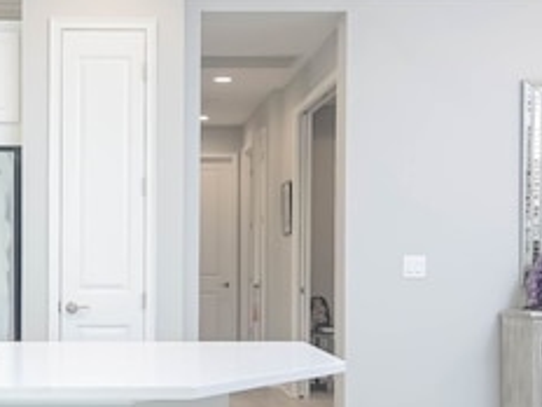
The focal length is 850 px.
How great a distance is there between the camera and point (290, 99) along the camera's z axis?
22.5 ft

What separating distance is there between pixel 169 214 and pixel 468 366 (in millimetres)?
1815

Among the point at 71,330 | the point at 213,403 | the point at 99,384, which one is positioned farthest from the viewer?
the point at 71,330

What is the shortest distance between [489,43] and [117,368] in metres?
3.41

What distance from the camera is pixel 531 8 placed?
4.88m

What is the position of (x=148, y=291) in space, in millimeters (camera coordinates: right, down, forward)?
(-620, 440, 4184)

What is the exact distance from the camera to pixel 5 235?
13.3 feet

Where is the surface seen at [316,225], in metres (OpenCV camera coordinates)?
(0.37, 0.20, 7.46)

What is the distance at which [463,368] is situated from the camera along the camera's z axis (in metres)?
4.71

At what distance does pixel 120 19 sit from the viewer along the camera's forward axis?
425 cm

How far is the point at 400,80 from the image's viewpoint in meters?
4.78

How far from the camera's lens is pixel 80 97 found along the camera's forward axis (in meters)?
4.18

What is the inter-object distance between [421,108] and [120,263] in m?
1.84

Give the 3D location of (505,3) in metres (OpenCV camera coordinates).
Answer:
(1.23, -1.06, 4.86)

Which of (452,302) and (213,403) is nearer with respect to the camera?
(213,403)

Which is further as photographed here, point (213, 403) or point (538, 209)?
point (538, 209)

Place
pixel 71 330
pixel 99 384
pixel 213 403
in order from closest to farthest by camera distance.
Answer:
pixel 99 384
pixel 213 403
pixel 71 330

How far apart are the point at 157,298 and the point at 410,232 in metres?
1.44

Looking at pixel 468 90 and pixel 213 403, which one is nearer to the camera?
pixel 213 403

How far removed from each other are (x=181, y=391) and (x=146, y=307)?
240 cm

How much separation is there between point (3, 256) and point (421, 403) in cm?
235

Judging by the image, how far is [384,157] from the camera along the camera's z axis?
475 centimetres

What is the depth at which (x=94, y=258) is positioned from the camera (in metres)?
4.16
